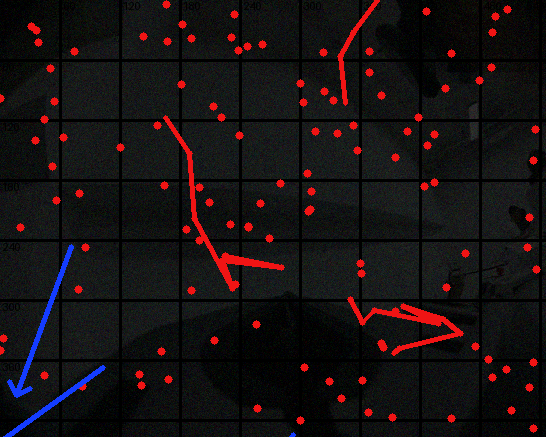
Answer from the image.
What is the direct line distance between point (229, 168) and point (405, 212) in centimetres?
107.8 cm

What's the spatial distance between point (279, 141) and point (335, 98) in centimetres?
104.0 cm

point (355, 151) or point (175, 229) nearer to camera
Point (175, 229)

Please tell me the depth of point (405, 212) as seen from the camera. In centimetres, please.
77.6 cm

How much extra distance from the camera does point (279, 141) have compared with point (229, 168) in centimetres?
10.8 cm

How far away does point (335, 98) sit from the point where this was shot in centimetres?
98.5 cm

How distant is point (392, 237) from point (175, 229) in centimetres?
126.4 cm

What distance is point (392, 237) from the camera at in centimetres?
87.7 cm

